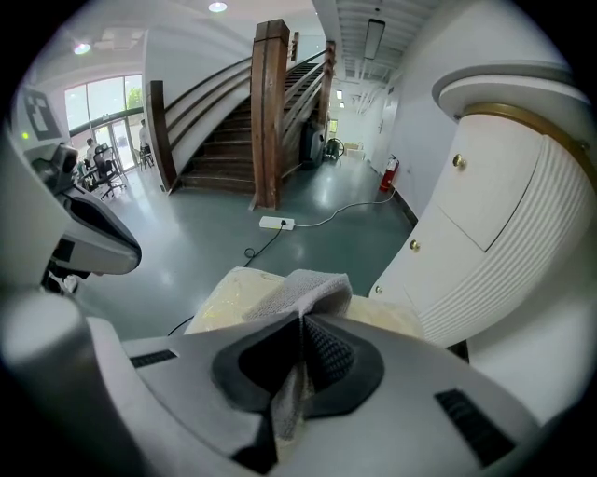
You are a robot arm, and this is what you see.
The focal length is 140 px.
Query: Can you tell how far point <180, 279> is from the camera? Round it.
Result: 0.57 m
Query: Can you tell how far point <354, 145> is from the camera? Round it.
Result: 3.62 m
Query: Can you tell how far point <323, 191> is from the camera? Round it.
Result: 1.47 m
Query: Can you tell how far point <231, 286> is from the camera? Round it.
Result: 0.14 m
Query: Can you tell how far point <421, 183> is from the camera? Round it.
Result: 1.00 m
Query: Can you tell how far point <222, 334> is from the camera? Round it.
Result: 0.06 m
